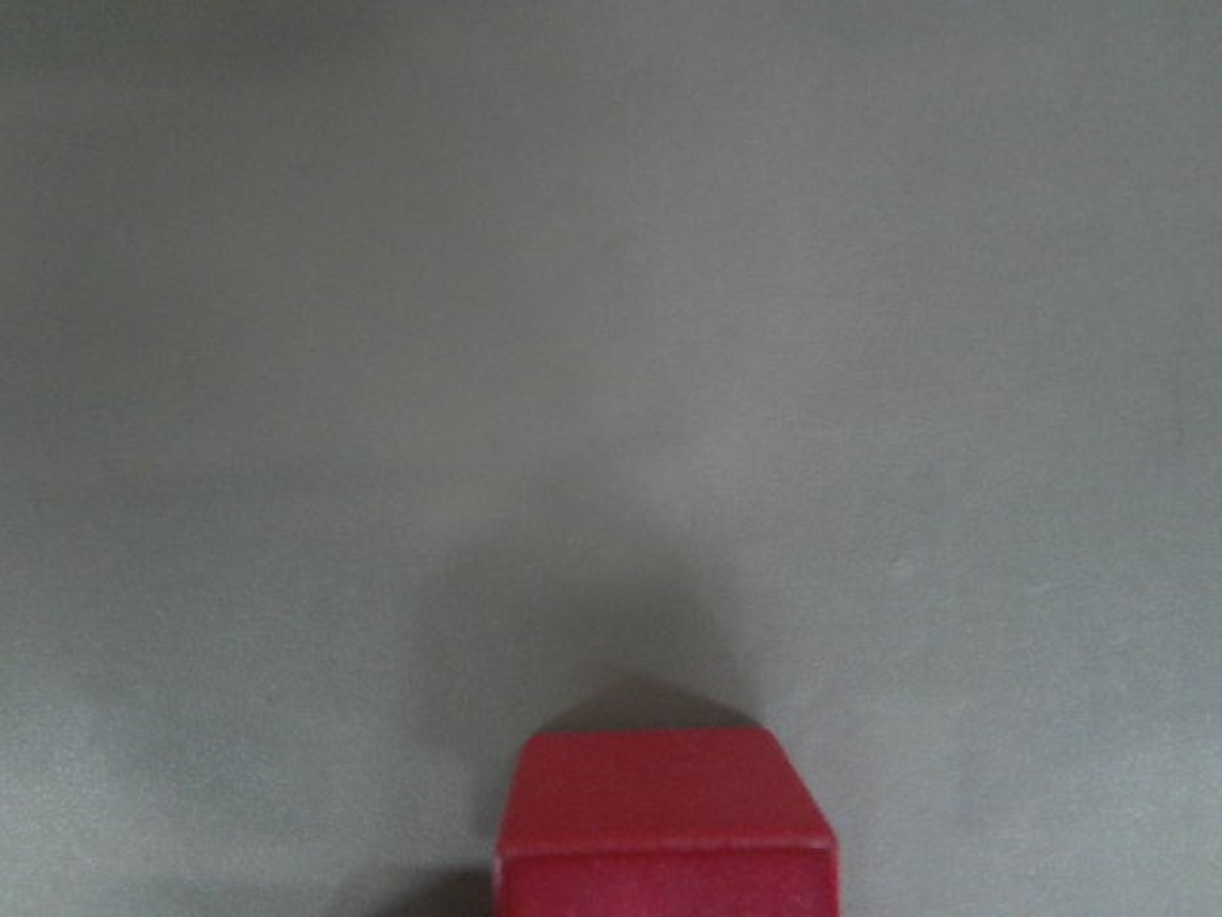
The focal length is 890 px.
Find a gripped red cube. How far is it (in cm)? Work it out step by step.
Position in the image: (652, 822)
Opposite edges: (505, 822), (825, 822)
Apparent size = 825 - 505 = 320 px
True size ≈ 4.9 cm
Depth = focal length · true size / apparent size = 890 · 4.9 / 320 = 13.6 cm
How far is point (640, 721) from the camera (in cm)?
17.7
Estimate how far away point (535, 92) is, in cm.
17.5
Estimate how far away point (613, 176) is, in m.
0.17
